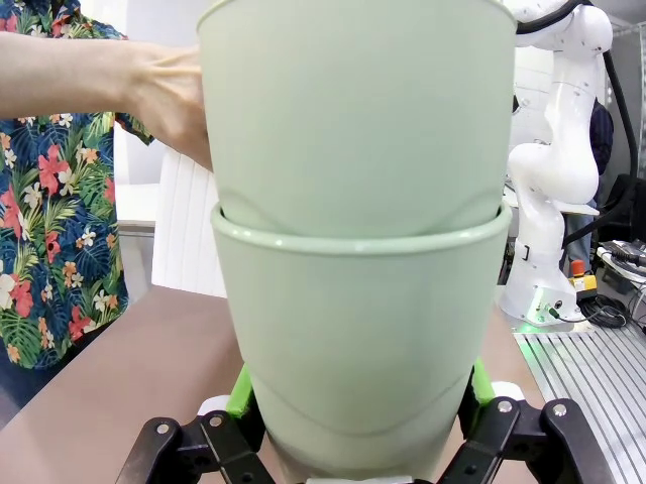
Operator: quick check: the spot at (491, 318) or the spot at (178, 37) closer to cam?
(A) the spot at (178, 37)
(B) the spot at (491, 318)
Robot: B
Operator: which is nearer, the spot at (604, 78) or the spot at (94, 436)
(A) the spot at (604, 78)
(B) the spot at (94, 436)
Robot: B
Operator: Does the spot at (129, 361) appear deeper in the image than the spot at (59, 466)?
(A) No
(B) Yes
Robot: B
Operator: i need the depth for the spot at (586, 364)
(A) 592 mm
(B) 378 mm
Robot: A
